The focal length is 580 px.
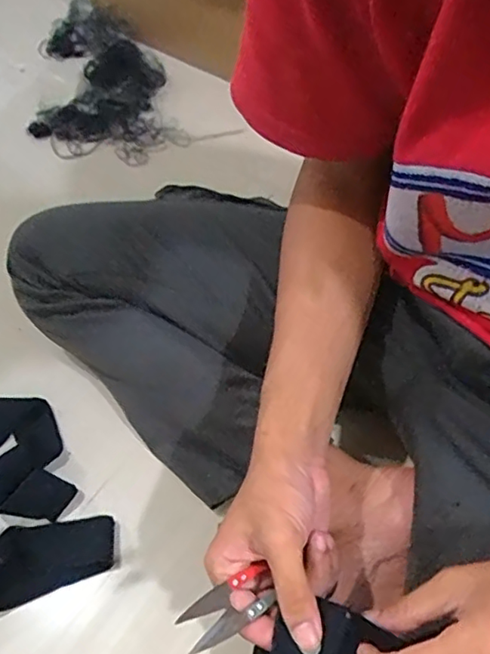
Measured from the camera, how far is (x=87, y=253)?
1.833 ft

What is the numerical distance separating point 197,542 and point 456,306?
1.025 feet

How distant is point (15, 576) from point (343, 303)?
376 mm

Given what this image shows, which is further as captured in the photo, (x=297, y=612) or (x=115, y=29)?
(x=115, y=29)

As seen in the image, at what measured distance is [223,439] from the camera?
52.7 centimetres

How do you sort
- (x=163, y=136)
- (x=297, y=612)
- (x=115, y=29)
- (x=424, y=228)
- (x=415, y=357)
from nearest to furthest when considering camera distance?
(x=297, y=612), (x=424, y=228), (x=415, y=357), (x=163, y=136), (x=115, y=29)

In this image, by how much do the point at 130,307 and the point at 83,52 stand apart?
56.6 cm

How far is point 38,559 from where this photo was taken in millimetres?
521

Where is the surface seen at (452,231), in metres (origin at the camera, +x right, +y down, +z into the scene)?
(0.127, -0.058, 0.358)

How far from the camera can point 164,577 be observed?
51.6 centimetres

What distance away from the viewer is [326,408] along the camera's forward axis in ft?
1.402

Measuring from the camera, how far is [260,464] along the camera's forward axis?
0.387 metres

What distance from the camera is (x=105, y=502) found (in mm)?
552

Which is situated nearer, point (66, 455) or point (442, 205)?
point (442, 205)

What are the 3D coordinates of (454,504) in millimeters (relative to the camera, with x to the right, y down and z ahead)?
(158, 134, 430)

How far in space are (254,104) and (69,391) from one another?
36.6 centimetres

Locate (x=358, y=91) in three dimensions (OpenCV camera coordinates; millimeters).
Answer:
(74, -154, 387)

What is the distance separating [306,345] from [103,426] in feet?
0.876

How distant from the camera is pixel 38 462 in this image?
56.7 cm

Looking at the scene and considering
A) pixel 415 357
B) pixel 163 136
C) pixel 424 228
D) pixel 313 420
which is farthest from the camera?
pixel 163 136

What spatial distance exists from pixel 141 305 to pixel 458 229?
0.299 m

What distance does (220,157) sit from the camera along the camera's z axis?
872mm

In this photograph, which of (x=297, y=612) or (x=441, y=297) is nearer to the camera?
(x=297, y=612)
